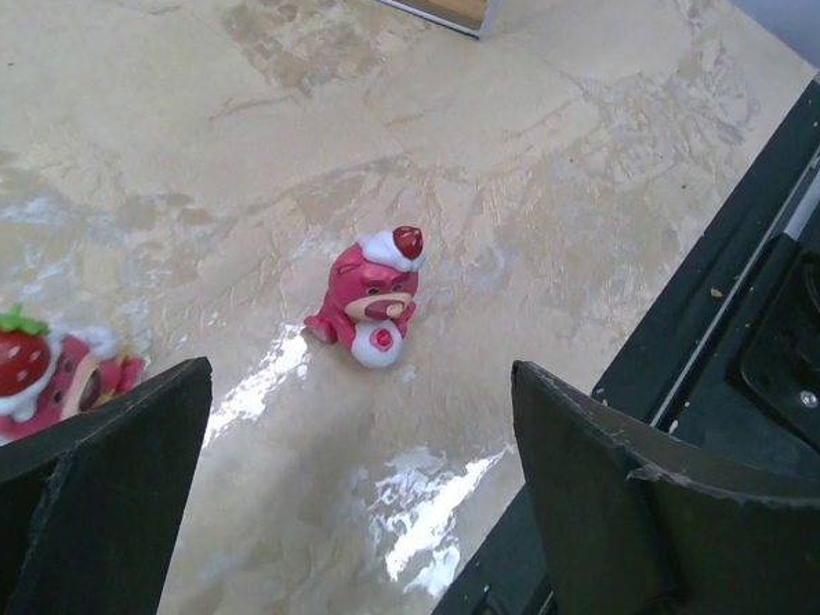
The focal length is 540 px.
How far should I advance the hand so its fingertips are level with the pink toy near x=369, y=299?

2.2 in.

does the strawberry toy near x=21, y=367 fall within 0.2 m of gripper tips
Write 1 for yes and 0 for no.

1

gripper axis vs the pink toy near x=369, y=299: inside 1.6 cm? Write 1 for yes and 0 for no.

0

